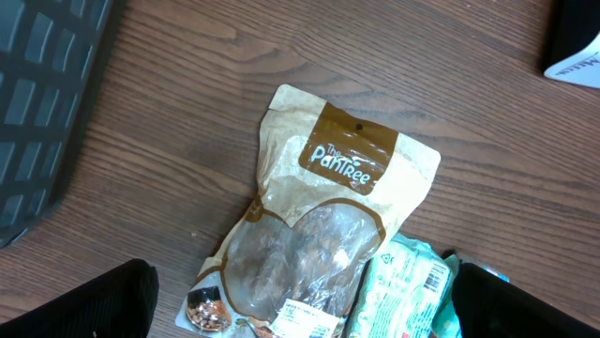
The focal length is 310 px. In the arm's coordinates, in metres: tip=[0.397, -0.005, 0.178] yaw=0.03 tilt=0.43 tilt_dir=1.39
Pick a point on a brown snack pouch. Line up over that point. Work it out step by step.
Brown snack pouch: at (309, 225)
Going straight down, the gripper lands at: (282, 205)
Gap right in the image ≈ 0.023 m
Gap up in the image ≈ -0.017 m
Image right, in the arm's axes = (cos(yaw), sin(yaw)) = (cos(0.03), sin(0.03)) = (1.000, 0.030)
Image up, in the arm's axes = (-sin(yaw), cos(yaw)) = (-0.030, 1.000)
Move = gap right × image right + gap up × image up = 0.023 × (1.000, 0.030) + (-0.017) × (-0.030, 1.000) = (0.024, -0.016) m
New position = tip + move = (0.397, -0.005) + (0.024, -0.016) = (0.421, -0.021) m
Length of the move = √(0.024² + (-0.016)²) = 0.029 m
Lined up before the move (within 0.02 m)? 0.029 ≥ 0.02, so no
